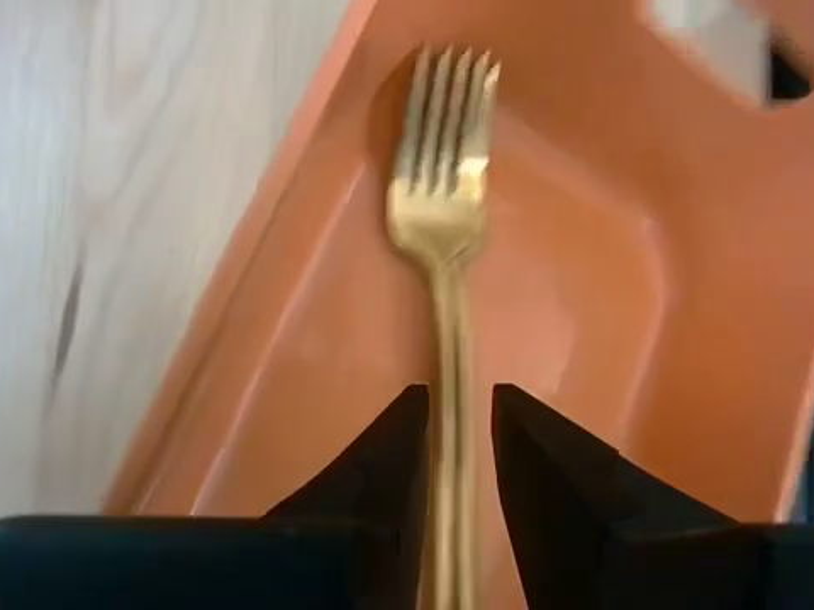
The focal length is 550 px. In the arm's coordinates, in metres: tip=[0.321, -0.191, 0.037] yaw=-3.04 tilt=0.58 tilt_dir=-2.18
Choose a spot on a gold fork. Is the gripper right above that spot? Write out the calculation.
Gold fork: pixel (441, 221)
Going straight down, the gripper lands at: (385, 392)
Error right in the image ≈ 0.013 m
Error up in the image ≈ 0.046 m
Image right, in the arm's axes = (cos(yaw), sin(yaw)) = (cos(-3.04), sin(-3.04)) = (-0.995, -0.101)
Image up, in the arm's axes = (-sin(yaw), cos(yaw)) = (0.101, -0.995)
Move = error right * image right + error up * image up = 0.013 * (-0.995, -0.101) + 0.046 * (0.101, -0.995) = (-0.008, -0.047) m
Goal = tip + move = (0.321, -0.191) + (-0.008, -0.047) = (0.313, -0.238) m
Length of the move = sqrt((-0.008)^2 + (-0.047)^2) = 0.048 m
Lined up (within 0.02 m)? 0.048 >= 0.02, so no
